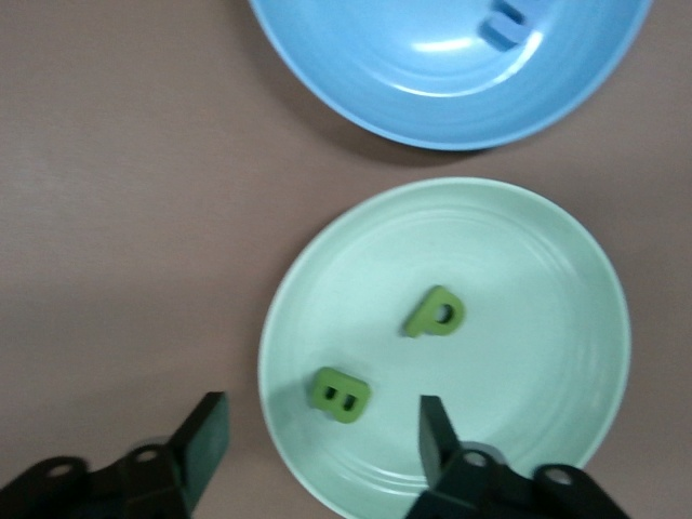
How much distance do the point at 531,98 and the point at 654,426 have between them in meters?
0.222

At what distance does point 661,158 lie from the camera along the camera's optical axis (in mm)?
238

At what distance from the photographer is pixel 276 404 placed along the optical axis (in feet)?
0.701

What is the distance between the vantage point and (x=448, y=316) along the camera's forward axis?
230 millimetres

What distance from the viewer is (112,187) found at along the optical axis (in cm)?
20.9

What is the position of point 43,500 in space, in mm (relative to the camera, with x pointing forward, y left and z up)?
(92, 68, -52)

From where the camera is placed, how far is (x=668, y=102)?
0.233 meters

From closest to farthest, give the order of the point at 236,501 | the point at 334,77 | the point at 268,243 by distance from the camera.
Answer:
the point at 334,77 < the point at 268,243 < the point at 236,501

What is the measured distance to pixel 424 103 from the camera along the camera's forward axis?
210mm

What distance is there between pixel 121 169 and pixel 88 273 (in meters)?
0.056

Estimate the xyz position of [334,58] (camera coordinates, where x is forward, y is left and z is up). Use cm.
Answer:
(20.1, 0.7, 9.9)

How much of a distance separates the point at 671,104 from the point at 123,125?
0.294m

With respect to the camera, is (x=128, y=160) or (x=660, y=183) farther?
(x=660, y=183)

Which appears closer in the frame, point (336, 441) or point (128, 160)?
point (128, 160)

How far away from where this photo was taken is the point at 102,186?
208mm

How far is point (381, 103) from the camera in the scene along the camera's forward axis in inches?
8.03

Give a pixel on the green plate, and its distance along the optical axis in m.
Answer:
(531, 323), 0.239 m

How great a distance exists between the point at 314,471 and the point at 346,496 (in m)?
0.024
